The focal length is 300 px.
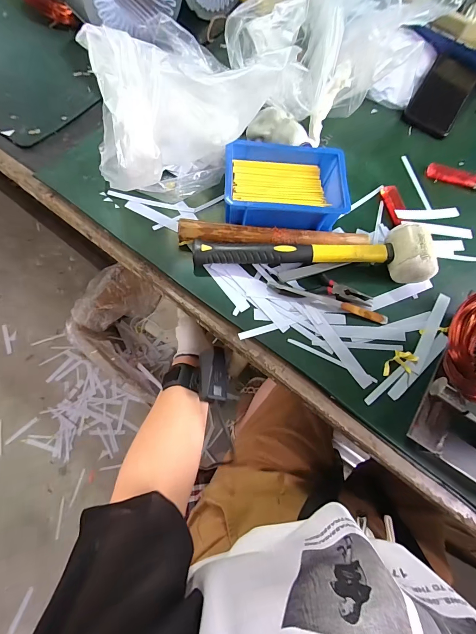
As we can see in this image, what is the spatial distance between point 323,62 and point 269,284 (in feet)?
1.05

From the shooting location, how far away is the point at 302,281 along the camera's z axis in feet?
1.21

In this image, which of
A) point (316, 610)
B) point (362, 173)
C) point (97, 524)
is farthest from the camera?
point (362, 173)

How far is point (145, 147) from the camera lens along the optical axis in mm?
275

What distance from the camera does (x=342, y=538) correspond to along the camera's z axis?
0.25m

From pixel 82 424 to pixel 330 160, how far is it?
105.6 cm

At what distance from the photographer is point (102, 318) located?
88.0cm

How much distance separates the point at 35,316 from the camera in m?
1.12

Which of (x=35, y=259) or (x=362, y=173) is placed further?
(x=35, y=259)

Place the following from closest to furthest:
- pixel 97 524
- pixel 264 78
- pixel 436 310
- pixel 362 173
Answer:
pixel 97 524, pixel 264 78, pixel 436 310, pixel 362 173

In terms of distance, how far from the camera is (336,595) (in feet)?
0.61

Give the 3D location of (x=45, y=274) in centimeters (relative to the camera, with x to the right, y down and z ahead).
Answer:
(-73.8, -16.4, 117.0)

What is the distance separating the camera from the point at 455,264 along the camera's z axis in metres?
0.40

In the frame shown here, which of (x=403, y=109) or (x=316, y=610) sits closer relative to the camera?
(x=316, y=610)

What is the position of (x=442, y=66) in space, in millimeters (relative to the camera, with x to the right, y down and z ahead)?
(364, -447, 542)

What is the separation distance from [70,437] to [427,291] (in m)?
1.09

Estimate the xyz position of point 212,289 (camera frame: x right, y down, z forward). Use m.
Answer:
(-0.030, -0.033, 0.355)

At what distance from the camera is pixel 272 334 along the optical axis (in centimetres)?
34.4

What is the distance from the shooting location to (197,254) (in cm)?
34.5

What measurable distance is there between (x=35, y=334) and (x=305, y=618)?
1212 millimetres

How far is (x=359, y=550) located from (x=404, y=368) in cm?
19.1

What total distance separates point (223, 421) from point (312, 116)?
907 millimetres
